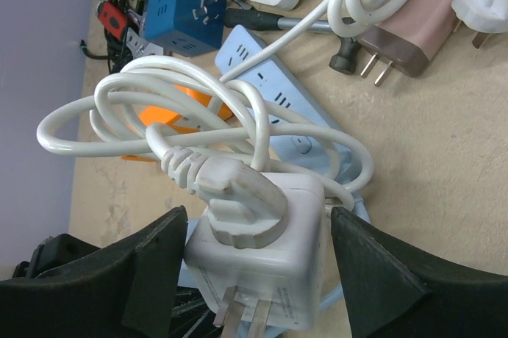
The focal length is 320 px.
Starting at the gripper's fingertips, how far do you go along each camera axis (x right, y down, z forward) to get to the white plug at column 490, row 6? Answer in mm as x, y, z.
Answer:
111, -103, 4
